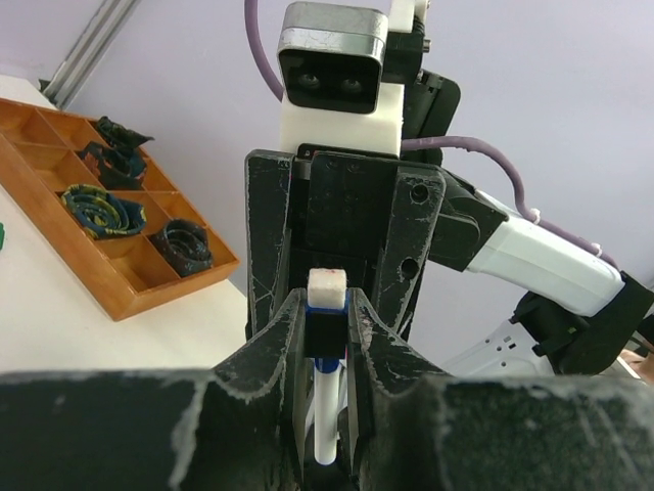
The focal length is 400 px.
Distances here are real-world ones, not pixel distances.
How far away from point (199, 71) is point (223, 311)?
0.438 m

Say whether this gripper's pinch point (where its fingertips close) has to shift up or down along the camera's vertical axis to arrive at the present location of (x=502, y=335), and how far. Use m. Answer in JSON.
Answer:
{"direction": "down", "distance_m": 0.084}

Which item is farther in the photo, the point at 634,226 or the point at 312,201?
the point at 634,226

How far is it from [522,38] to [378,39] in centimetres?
61.8

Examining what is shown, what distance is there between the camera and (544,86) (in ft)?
2.119

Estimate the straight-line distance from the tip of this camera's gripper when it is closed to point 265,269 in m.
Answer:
0.040

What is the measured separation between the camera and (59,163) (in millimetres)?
569

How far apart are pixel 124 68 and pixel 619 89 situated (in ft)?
2.836

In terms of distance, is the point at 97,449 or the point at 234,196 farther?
the point at 234,196

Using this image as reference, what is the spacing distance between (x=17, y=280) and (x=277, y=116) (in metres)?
0.471

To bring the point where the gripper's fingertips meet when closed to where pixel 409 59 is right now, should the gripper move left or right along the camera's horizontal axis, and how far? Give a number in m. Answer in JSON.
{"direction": "right", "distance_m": 0.033}

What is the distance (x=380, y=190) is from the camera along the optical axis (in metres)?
0.181

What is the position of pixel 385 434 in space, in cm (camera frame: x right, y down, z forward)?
(0.7, 2.5, 5.2)

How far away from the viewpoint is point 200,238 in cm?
62.0

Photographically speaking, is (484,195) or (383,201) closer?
(383,201)

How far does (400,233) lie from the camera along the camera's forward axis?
6.91 inches

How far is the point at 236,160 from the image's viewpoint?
0.753m

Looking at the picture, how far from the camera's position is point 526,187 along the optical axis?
26.99 inches

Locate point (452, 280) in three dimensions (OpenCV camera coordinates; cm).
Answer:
(22.1, 6.7, 74.0)

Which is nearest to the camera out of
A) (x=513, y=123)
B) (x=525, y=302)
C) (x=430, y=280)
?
(x=525, y=302)

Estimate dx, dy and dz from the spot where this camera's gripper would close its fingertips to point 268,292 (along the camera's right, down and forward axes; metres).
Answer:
(-0.026, 0.002, 0.026)

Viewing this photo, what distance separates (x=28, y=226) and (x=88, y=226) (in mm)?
76

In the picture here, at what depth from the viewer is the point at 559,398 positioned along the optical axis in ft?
0.108

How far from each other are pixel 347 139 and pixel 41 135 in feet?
1.944

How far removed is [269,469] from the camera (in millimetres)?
61

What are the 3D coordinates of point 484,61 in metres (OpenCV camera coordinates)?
(0.249, -0.301, 0.651)

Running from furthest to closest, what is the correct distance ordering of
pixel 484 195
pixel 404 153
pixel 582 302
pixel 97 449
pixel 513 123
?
pixel 513 123, pixel 582 302, pixel 484 195, pixel 404 153, pixel 97 449
